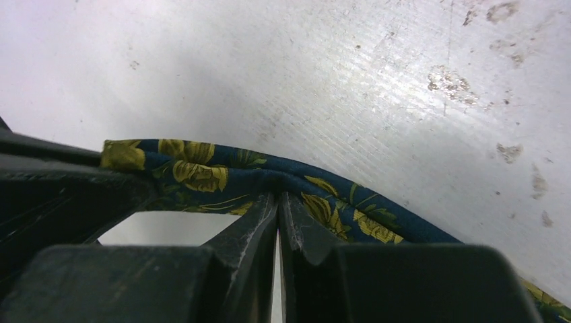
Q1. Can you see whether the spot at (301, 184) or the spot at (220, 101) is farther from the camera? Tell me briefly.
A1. That's the spot at (220, 101).

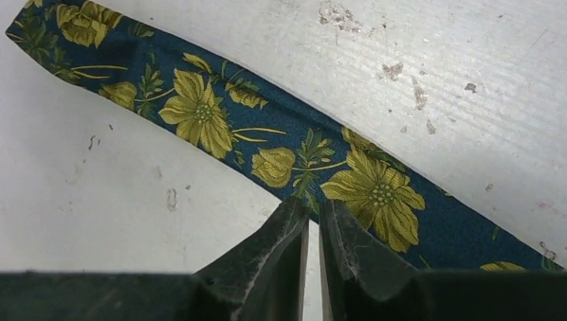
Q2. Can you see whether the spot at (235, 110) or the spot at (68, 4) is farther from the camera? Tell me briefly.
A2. That's the spot at (68, 4).

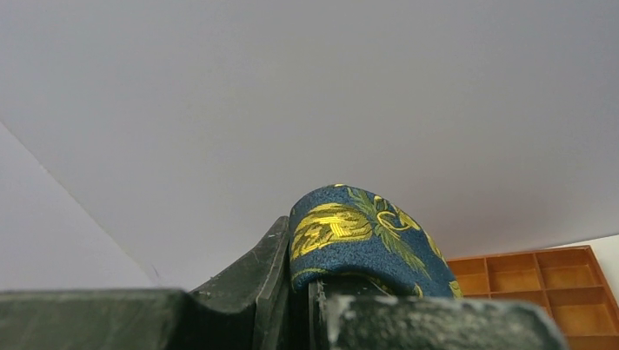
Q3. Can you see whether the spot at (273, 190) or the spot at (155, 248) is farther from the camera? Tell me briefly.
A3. That's the spot at (155, 248).

